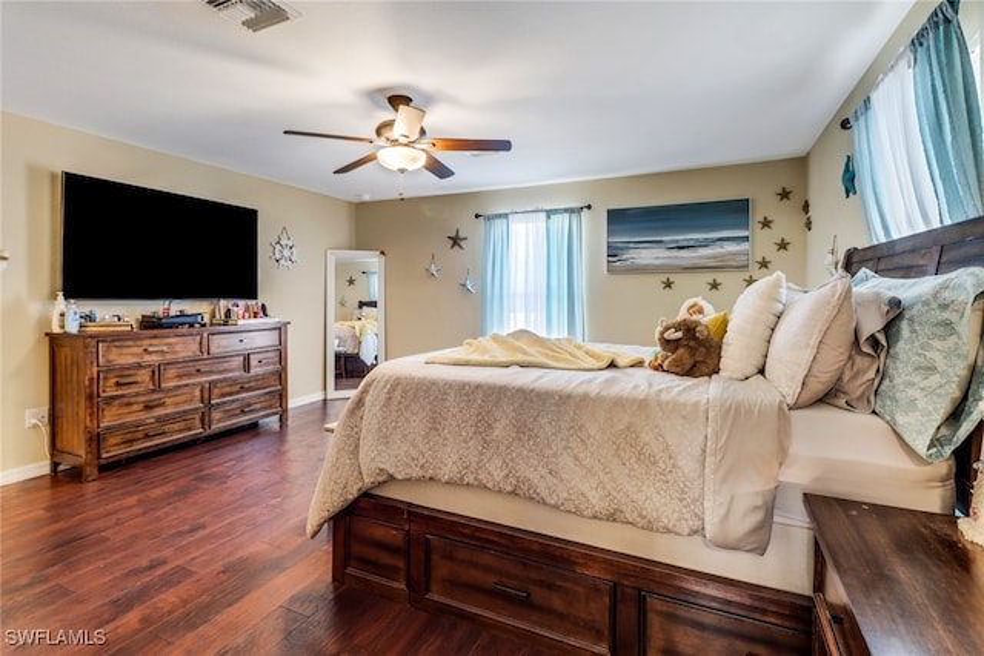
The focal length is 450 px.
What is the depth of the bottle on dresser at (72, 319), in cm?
311.8
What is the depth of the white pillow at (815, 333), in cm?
132.3
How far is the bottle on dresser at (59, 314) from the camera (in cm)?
312.5
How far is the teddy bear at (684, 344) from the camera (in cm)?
177.9
